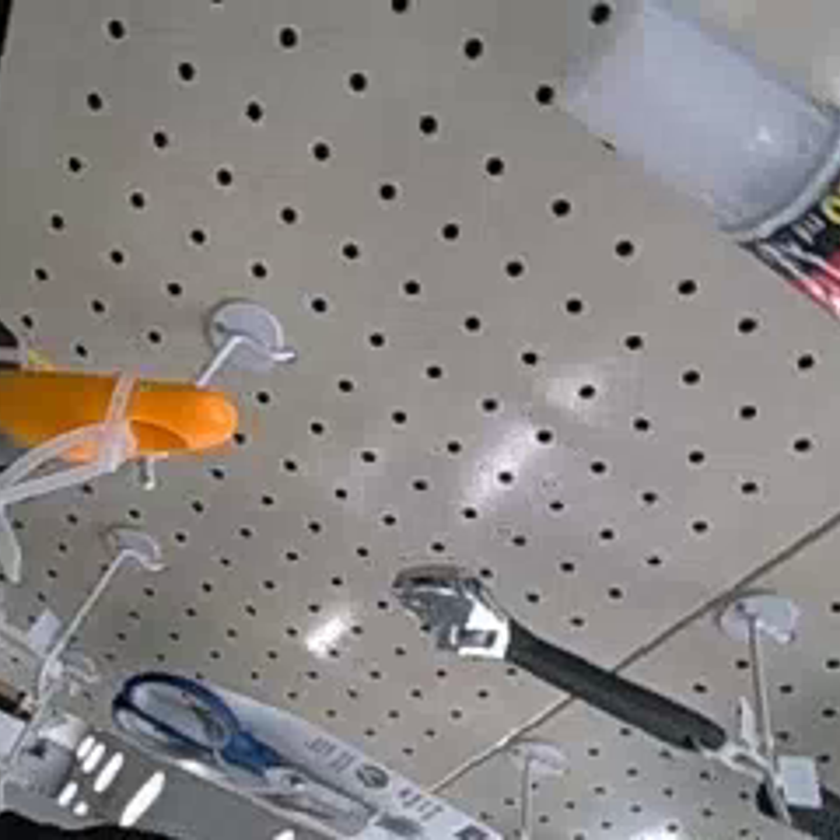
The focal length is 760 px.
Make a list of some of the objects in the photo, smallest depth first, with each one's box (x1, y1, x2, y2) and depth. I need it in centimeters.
metal pegboard hook: [136, 301, 298, 490]; 33.6 cm
metal pegboard hook: [718, 592, 819, 822]; 36.7 cm
blue scissors: [112, 672, 378, 833]; 37.4 cm
metal pegboard hook: [38, 528, 164, 686]; 43.9 cm
metal pegboard hook: [508, 738, 570, 840]; 47.3 cm

